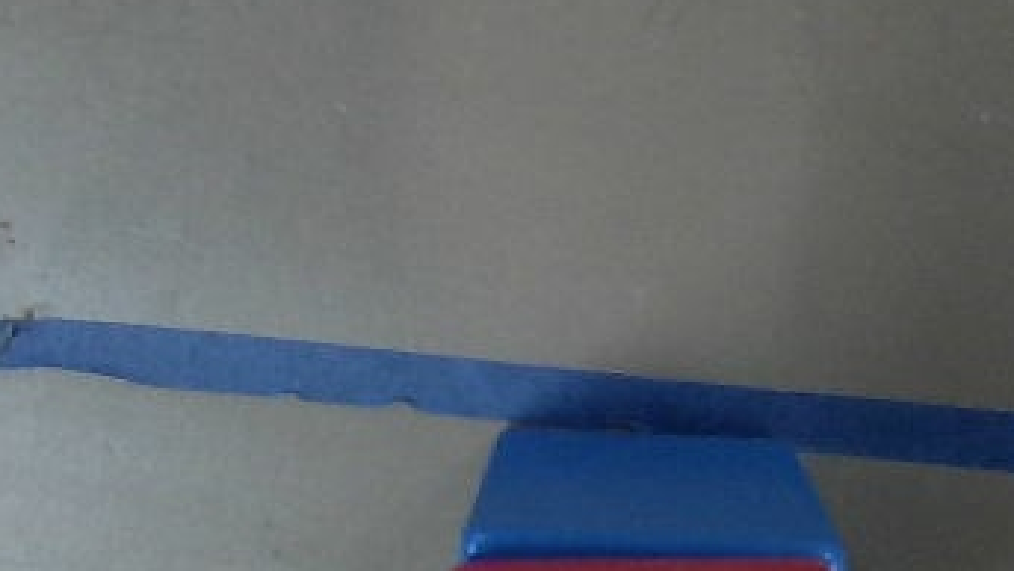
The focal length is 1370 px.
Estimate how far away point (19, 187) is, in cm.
21.9
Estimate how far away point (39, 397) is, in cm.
22.6
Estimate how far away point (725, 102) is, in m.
0.21
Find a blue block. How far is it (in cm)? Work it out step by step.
Position in the image: (566, 492)
Opposite edges: (481, 489), (823, 513)
Span in the image = sqrt((823 - 481)^2 + (513 - 489)^2) = 343 px
Physical span ≈ 4.8 cm
Depth = focal length * physical span / span in the image = 1370 * 4.8 / 343 = 19.2 cm
